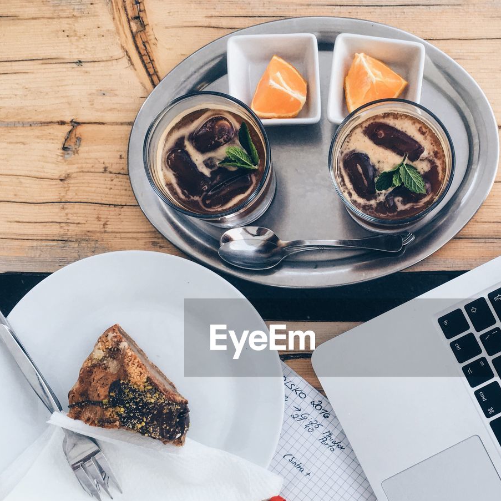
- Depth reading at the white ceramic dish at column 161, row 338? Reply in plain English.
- About 61.5cm.
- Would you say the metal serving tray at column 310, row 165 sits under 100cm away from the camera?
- yes
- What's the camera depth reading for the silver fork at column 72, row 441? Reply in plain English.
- Looks like 59.7cm.
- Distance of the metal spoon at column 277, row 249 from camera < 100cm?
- yes
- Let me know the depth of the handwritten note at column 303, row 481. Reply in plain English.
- It's about 62.0cm away.
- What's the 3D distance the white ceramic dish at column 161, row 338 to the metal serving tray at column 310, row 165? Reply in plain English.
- They're about 16.4cm apart.
